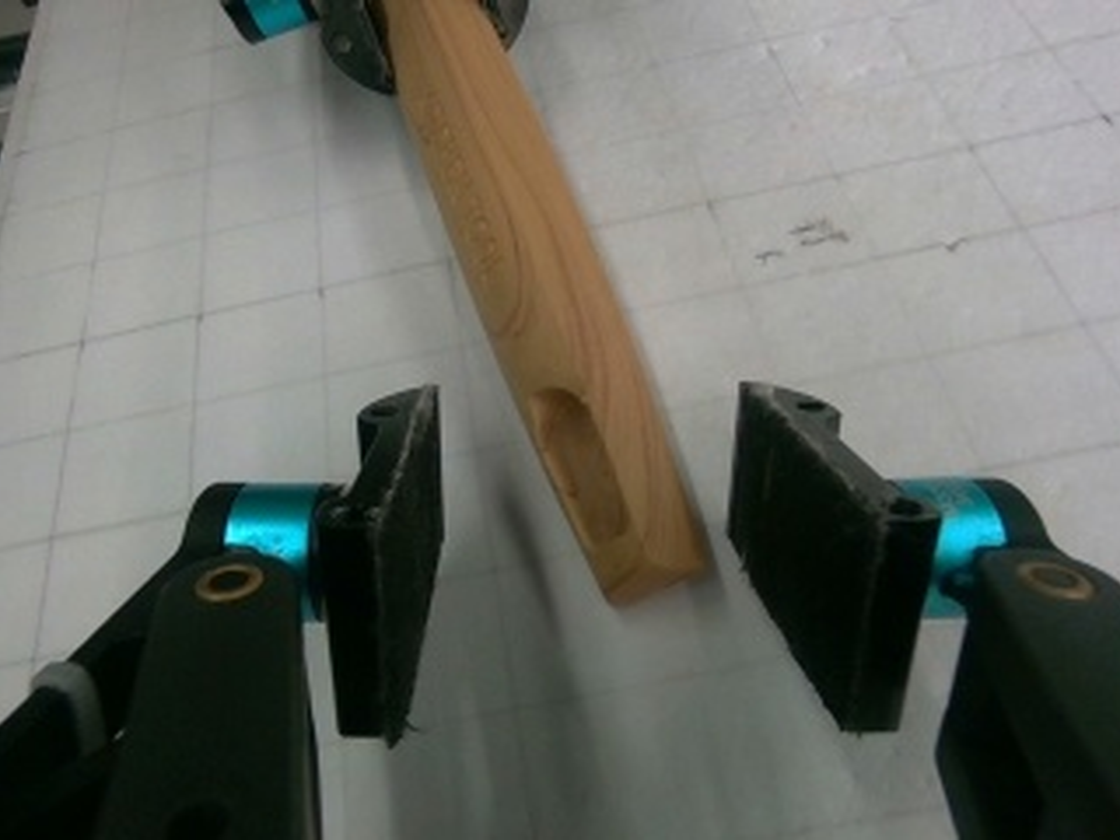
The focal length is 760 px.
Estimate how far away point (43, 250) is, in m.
0.16
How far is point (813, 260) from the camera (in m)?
0.13
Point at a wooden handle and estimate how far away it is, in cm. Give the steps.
Position in the image: (509, 208)
Edge pixels: (482, 311), (598, 264)
Apparent size = √((598 - 482)² + (311 - 264)²) = 125 px
Actual size ≈ 1.9 cm
Distance from the camera = focal length × actual size / apparent size = 760 × 1.9 / 125 = 11.6 cm
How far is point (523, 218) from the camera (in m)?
0.12
